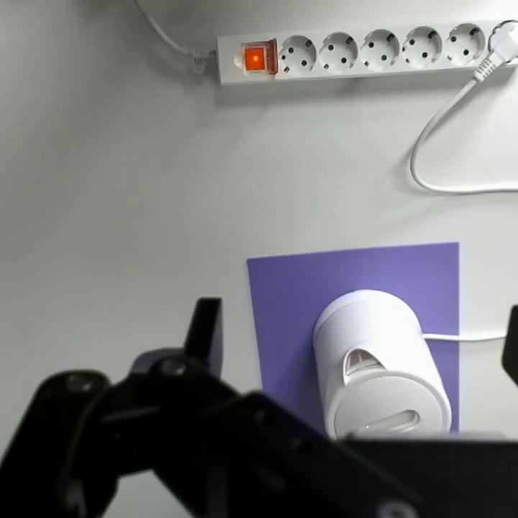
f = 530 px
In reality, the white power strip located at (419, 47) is 4.6cm wide.
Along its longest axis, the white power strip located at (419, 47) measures 27.7cm.
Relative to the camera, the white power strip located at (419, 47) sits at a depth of 55.1cm.
